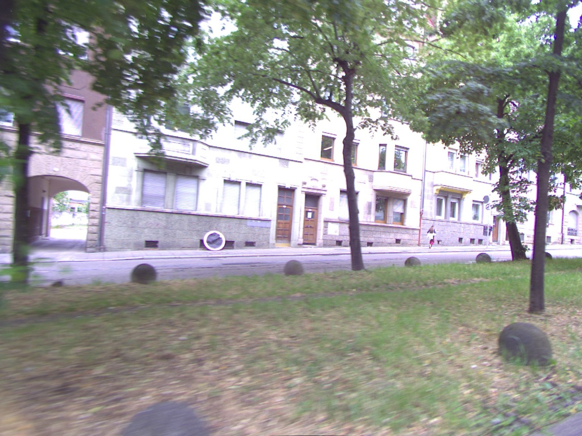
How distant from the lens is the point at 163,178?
56.4 ft

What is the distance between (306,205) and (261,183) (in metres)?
3.08

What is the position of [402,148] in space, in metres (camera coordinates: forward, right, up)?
(22.97, 7.28, 4.37)

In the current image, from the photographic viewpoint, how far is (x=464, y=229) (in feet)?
87.1

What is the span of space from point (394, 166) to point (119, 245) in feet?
53.2

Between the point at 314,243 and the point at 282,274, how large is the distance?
12.9 m

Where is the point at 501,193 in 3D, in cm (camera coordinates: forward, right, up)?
(1310, 798, 91)

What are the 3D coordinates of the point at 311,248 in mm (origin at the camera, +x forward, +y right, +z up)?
(19257, 1118, -1566)

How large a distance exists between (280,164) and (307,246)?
15.4 feet

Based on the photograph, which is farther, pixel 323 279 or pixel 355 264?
pixel 355 264

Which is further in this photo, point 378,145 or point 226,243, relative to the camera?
point 378,145

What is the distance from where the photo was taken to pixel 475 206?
1103 inches

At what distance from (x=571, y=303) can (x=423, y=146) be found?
20.5 metres

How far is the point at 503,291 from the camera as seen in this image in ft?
20.9

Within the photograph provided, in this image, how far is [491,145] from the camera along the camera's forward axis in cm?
1185

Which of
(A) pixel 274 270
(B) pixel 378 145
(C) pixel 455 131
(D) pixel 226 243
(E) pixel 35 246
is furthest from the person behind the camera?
(B) pixel 378 145

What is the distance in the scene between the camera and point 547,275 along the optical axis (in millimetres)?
8024

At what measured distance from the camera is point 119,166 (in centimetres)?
1621

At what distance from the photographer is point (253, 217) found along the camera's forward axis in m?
18.9

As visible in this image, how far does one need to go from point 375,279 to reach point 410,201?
17974 mm

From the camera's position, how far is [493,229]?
1130 inches

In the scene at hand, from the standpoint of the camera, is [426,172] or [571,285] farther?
[426,172]

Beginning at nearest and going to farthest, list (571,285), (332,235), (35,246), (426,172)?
(35,246) < (571,285) < (332,235) < (426,172)
